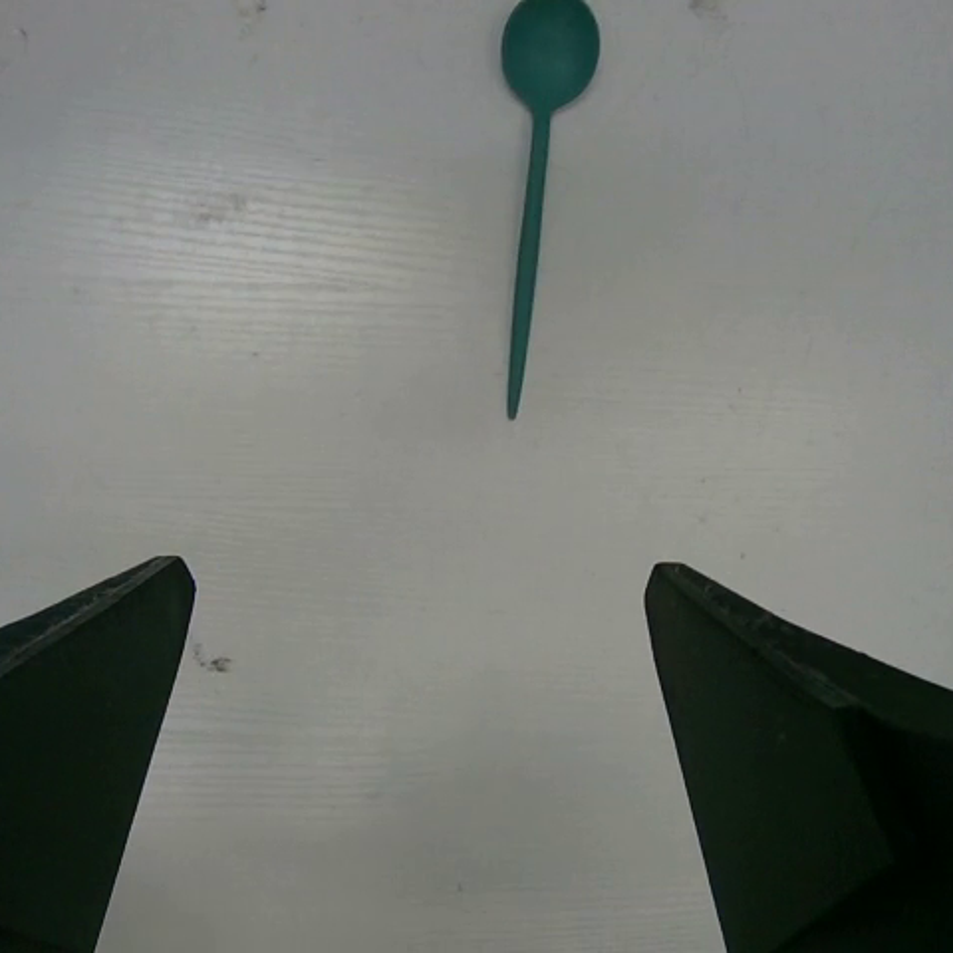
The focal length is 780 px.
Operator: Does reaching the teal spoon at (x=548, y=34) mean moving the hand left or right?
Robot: right
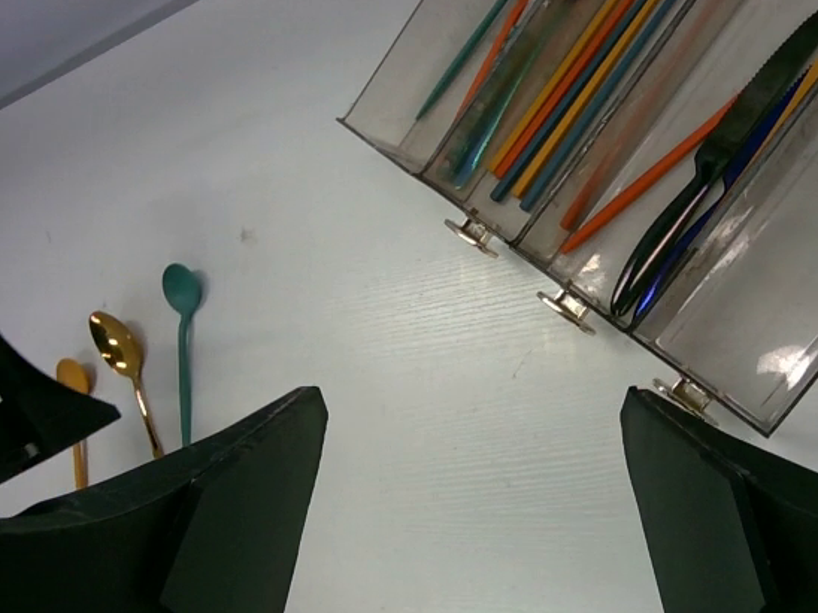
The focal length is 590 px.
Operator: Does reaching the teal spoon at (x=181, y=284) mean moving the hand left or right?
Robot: left
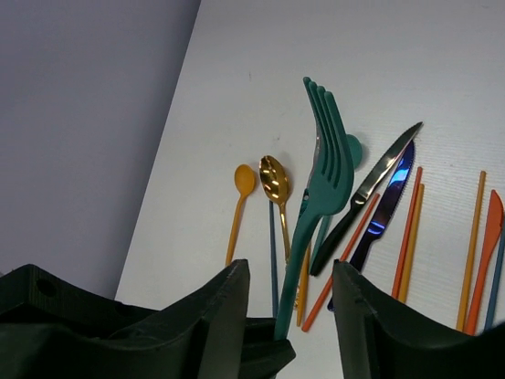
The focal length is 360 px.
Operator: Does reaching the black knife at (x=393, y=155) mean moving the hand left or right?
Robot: right
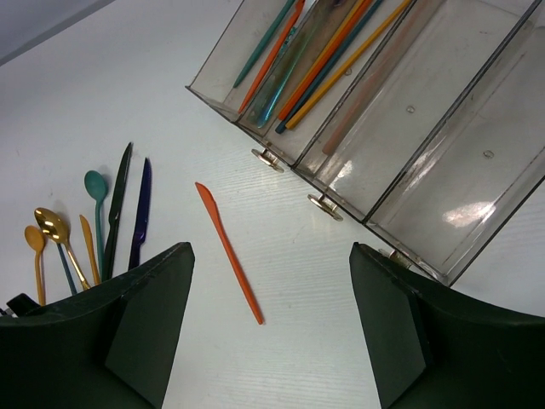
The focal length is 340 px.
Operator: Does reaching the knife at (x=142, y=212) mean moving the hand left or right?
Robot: left
